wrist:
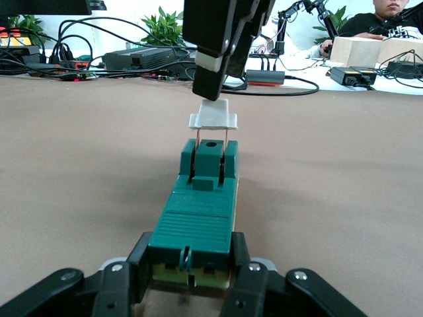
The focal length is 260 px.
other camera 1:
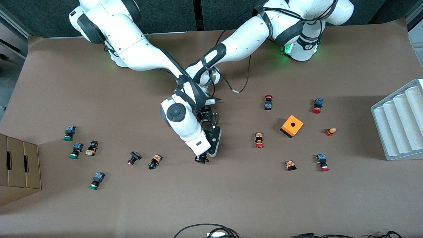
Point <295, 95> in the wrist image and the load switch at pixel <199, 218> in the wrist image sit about 445 millimetres from each other.
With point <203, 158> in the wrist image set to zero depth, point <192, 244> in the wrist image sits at -51 millimetres.
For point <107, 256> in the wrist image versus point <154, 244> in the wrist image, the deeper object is point <107, 256> in the wrist image.
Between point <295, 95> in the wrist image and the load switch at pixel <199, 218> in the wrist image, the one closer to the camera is the load switch at pixel <199, 218> in the wrist image.
